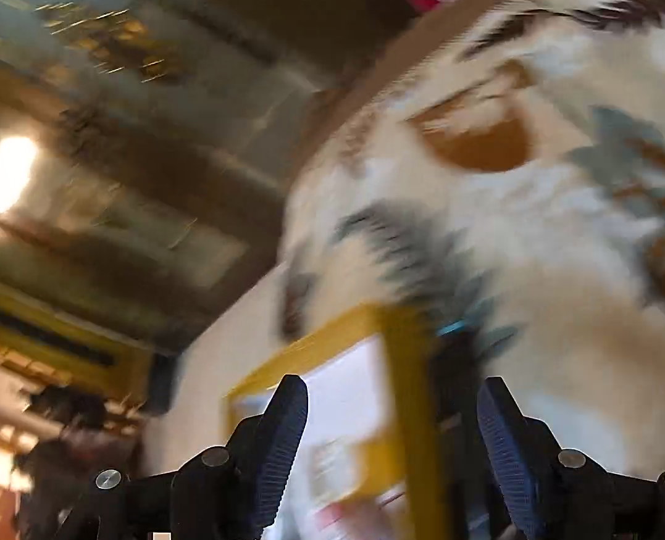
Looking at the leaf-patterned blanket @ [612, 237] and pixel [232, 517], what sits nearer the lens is pixel [232, 517].
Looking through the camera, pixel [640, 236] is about 14.2 centimetres away.
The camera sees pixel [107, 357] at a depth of 241.4 centimetres.
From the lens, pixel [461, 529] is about 15.8 centimetres away.
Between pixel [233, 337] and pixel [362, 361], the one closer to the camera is pixel [362, 361].
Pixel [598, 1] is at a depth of 20.6 centimetres.
